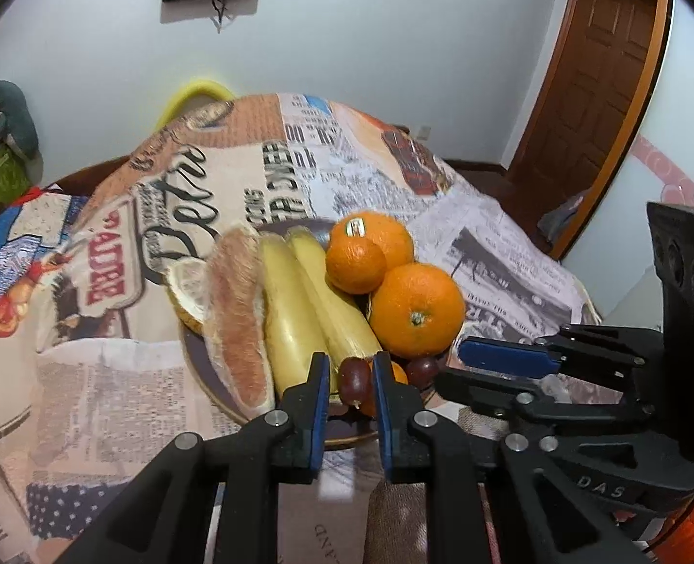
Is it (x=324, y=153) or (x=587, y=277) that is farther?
(x=587, y=277)

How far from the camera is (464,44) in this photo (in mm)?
1200

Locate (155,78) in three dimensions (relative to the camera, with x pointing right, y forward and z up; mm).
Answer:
(-820, 847, 868)

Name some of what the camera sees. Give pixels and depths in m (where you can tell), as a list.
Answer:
- dark plate (207,386): 0.151 m
- brown door (590,99)

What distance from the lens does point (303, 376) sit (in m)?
0.144

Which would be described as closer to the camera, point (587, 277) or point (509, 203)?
point (587, 277)

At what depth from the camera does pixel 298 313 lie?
0.162 m

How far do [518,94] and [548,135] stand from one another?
367 mm

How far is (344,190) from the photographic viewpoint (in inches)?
14.76

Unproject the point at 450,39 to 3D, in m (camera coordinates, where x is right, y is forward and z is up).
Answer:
(0.559, 1.158, 1.341)

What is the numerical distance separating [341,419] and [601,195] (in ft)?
4.499

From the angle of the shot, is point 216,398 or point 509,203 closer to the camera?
point 216,398

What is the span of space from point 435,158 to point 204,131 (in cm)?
43.7

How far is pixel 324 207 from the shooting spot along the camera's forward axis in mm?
341

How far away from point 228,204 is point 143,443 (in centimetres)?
26.3

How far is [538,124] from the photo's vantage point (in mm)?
1582

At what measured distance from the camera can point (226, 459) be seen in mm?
64

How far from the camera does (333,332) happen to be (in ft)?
0.565
